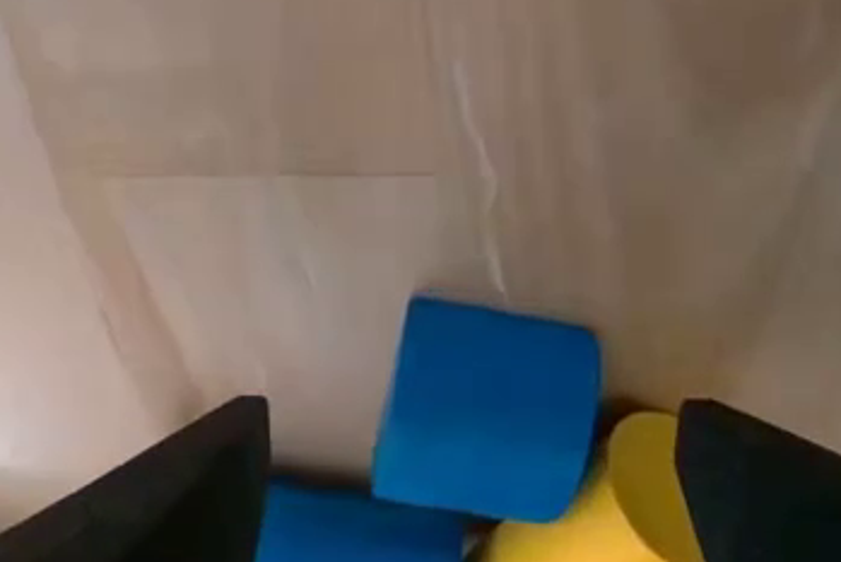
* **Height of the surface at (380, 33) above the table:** 0.0 centimeters
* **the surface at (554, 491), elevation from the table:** 2.2 centimeters
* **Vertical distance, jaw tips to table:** 2.3 centimeters
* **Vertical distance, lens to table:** 8.4 centimeters
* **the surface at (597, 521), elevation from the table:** 2.2 centimeters
